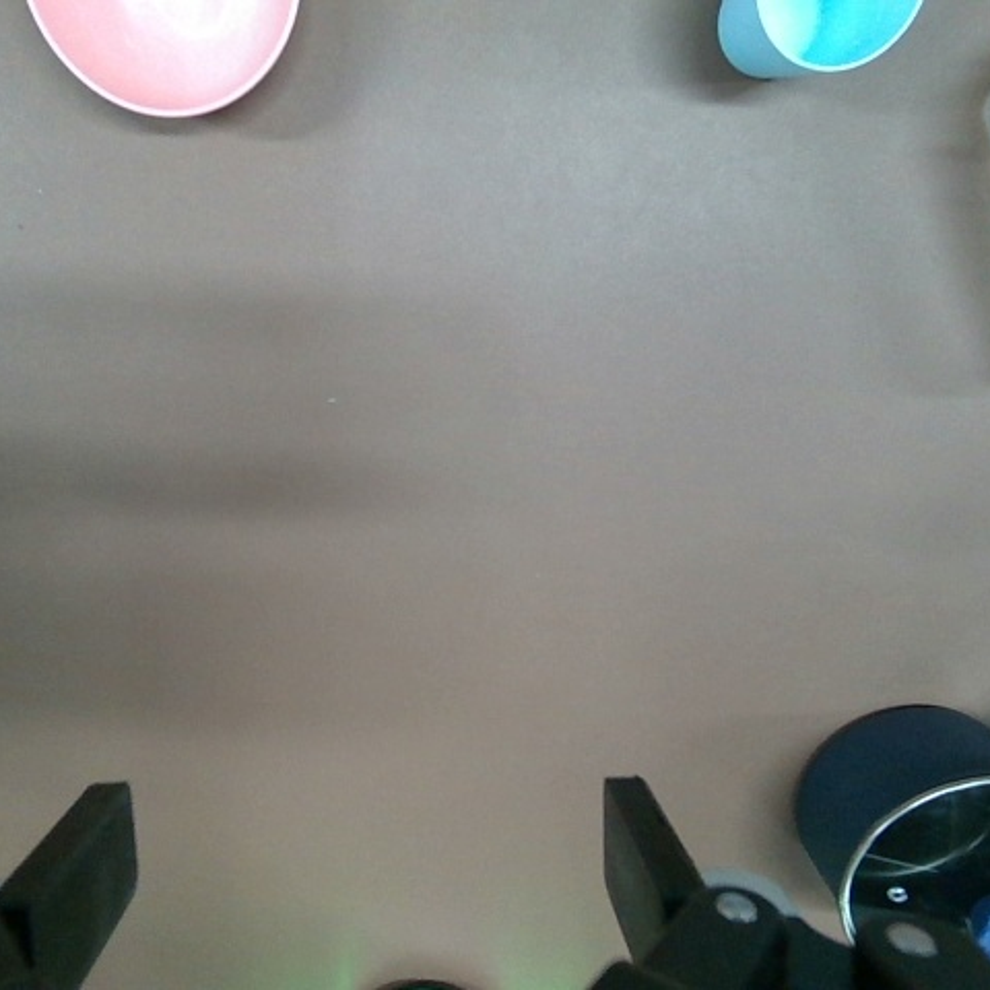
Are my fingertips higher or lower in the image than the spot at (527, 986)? higher
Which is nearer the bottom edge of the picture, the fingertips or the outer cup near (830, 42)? the fingertips
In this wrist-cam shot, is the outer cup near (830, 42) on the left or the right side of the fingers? right
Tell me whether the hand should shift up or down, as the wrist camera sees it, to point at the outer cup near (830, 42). up
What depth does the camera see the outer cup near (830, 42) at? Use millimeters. 409 mm
